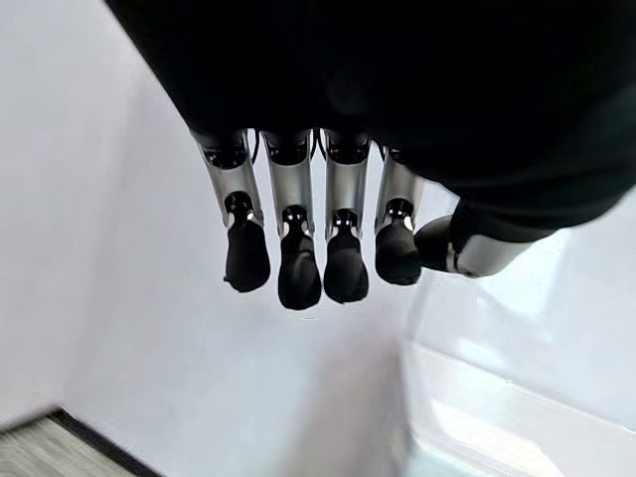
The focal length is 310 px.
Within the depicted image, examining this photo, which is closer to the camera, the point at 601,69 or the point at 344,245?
the point at 601,69

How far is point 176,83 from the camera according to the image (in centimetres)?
7.4

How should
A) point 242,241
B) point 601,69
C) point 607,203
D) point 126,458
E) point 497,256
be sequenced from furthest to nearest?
1. point 126,458
2. point 242,241
3. point 497,256
4. point 607,203
5. point 601,69

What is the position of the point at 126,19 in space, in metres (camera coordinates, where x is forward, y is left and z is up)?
(0.062, 0.040, 0.047)

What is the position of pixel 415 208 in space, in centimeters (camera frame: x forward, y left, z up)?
(13.3, -3.9, 2.1)

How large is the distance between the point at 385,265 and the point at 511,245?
0.044 m

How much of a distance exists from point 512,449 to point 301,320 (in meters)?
0.582

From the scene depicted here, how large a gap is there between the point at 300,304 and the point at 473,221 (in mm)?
66

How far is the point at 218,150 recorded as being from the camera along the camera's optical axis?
0.375 ft

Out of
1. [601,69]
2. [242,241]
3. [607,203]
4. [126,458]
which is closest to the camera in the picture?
[601,69]

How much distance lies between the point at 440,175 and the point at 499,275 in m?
0.832

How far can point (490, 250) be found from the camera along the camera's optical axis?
9.2 centimetres

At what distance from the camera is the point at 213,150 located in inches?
4.52

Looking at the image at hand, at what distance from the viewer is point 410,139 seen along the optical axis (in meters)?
0.071

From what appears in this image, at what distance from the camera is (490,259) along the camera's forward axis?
0.315 ft

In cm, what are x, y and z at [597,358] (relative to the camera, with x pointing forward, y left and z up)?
(74.2, -65.2, -24.4)

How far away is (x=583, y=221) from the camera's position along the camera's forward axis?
7.1cm

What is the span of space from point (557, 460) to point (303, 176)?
46.3 cm

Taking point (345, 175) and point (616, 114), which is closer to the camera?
point (616, 114)

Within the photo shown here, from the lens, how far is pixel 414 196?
12.8cm

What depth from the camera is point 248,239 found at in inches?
5.01

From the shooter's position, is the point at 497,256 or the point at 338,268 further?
the point at 338,268

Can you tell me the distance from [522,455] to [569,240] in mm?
623
